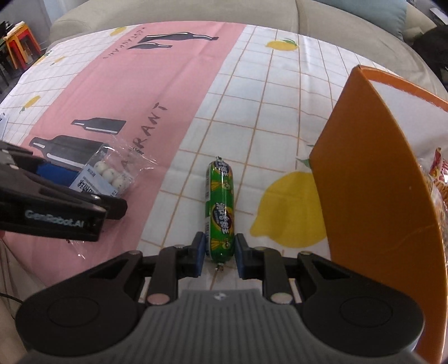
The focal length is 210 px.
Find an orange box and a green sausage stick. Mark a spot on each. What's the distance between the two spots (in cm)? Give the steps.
Orange box: at (372, 182), depth ≈ 10.8 cm
Green sausage stick: at (221, 202), depth ≈ 14.4 cm
Offset in the image plane ≈ 9.7 cm
Depth offset = 14.4 - 10.8 = 3.6 cm
Straight-line distance = √(offset in the image plane² + depth offset²) = √(9.7² + 3.6²) = 10.3 cm
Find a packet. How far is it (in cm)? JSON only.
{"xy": [109, 176], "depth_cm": 18.4}
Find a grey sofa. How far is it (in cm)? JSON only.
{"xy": [168, 13], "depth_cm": 43.9}
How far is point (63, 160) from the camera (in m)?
0.210
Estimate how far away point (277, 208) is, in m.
0.182
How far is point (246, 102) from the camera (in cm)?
24.4
